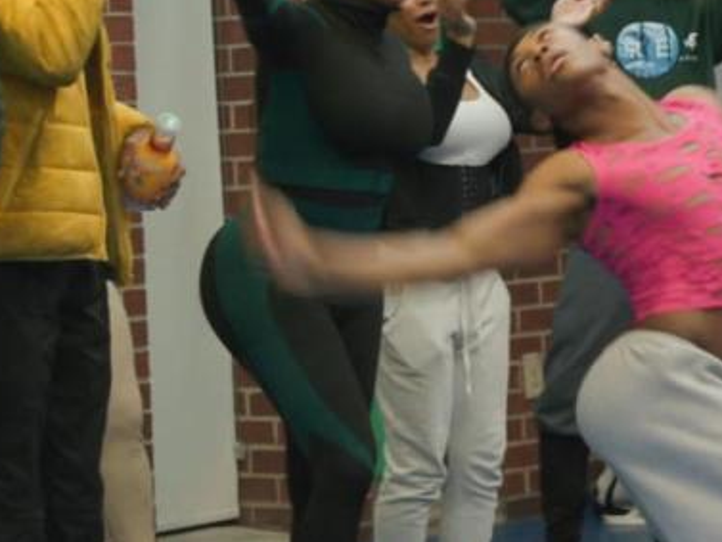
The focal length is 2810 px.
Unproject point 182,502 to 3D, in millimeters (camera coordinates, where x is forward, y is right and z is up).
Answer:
(8461, -528, -689)

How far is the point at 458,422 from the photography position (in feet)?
22.2

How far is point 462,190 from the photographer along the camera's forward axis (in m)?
6.89

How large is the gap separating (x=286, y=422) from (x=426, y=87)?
3.16 ft

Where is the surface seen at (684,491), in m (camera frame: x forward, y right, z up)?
(4.95, 0.57, -0.39)

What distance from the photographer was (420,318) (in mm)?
6680

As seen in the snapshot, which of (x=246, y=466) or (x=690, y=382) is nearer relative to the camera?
(x=690, y=382)

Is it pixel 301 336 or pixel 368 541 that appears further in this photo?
pixel 368 541

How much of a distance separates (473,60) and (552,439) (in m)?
1.23

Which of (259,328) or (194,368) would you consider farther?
(194,368)

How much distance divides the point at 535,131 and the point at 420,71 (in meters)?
0.63

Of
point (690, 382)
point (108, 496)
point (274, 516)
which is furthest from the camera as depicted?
point (274, 516)

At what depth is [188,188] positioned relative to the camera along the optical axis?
8.39 m

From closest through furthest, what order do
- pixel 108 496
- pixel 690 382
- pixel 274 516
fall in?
pixel 690 382
pixel 108 496
pixel 274 516

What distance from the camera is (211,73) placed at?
8.45 meters

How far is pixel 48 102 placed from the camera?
5272 mm

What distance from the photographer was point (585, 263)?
7.67 m

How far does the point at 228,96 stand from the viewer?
8.48 m

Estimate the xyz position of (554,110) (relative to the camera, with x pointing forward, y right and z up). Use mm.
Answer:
(5185, 357, 297)

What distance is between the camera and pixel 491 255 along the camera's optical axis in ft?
15.0

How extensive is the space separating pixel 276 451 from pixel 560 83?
3.54 meters

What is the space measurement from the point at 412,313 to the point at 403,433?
31 centimetres

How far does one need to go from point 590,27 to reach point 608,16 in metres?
0.13
